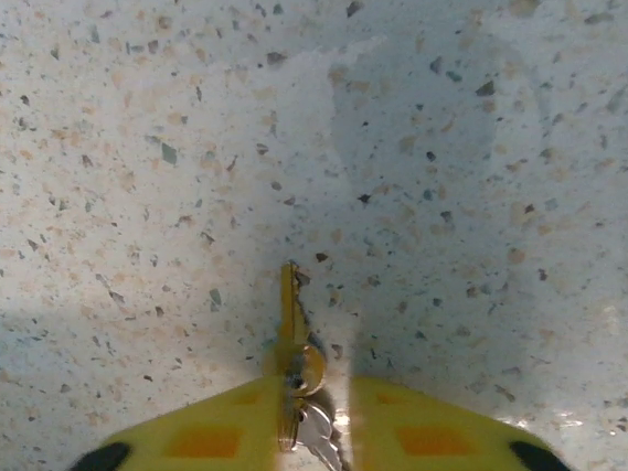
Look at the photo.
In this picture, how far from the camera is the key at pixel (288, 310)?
approximately 9.0cm

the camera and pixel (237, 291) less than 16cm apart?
yes

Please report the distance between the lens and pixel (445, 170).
approximately 7.7cm

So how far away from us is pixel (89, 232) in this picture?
approximately 9.5cm

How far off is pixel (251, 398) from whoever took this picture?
approximately 8.0cm

